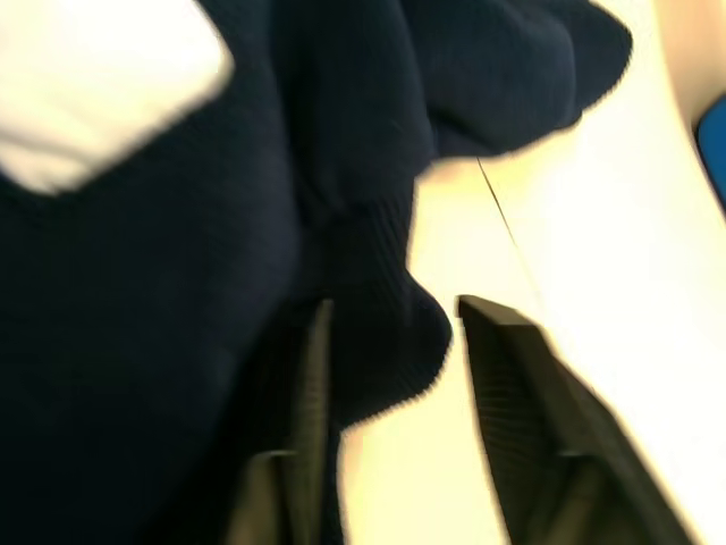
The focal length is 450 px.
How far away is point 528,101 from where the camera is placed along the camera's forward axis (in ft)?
0.38

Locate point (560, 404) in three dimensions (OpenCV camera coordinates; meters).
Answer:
(0.029, 0.019, 0.063)

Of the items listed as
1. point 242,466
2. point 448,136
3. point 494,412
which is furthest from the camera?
point 448,136

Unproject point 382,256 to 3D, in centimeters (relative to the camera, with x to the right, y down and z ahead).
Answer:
(0.5, -0.3, 9.5)

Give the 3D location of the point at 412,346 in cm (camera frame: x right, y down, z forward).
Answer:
(1.2, 1.7, 10.2)

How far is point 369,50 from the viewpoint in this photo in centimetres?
8.7

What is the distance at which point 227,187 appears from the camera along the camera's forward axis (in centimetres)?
7.2

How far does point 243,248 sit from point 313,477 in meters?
0.04

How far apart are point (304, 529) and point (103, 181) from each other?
0.06 meters

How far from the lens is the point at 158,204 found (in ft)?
0.22

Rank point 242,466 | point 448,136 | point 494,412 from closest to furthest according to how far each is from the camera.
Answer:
point 242,466 → point 494,412 → point 448,136

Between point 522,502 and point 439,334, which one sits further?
point 439,334

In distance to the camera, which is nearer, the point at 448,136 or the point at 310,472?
the point at 310,472

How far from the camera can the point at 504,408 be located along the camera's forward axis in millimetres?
74

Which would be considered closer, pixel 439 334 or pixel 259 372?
pixel 259 372

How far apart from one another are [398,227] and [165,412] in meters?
0.06

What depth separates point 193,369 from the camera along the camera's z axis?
7.0cm

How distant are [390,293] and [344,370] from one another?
0.02 metres

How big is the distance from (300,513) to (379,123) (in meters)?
0.07

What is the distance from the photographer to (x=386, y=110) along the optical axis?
0.09 metres

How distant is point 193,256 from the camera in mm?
71

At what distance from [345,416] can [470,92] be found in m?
0.08

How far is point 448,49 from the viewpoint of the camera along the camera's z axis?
0.339ft
